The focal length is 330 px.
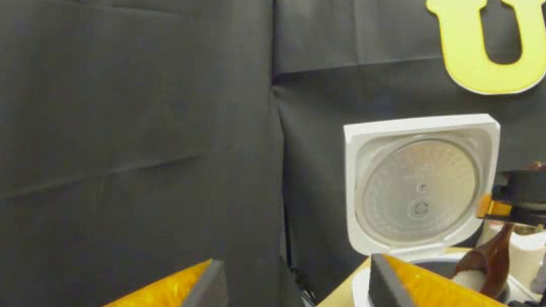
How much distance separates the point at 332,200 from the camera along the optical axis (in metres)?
1.069

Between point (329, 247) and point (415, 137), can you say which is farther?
point (329, 247)

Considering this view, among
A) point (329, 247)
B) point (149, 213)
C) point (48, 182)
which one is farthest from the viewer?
point (329, 247)

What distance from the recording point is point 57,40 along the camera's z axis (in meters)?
0.516

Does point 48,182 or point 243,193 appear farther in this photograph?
point 243,193

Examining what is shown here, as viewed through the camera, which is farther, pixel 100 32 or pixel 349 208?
pixel 100 32

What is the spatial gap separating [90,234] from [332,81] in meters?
0.836

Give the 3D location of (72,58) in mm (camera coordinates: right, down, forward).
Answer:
(-416, -203, 551)

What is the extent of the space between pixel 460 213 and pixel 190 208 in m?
0.631

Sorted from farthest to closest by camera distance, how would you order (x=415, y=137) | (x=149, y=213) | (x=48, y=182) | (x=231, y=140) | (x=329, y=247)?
(x=329, y=247) → (x=231, y=140) → (x=149, y=213) → (x=48, y=182) → (x=415, y=137)

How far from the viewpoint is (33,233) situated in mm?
503

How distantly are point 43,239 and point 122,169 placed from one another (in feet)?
0.845

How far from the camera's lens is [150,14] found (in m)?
0.691

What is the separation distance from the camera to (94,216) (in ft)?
2.026

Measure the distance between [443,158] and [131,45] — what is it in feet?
2.266

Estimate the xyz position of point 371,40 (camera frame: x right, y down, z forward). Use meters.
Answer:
(0.302, -0.388, 0.909)

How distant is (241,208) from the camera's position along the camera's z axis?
3.192 ft

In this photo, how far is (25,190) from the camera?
0.493 metres

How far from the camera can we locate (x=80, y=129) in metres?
0.587

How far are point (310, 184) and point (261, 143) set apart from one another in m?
0.233

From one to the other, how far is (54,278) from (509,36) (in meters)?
1.302

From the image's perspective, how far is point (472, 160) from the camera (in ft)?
1.518

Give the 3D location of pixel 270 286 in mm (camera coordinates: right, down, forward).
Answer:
(-15, 539, 1082)
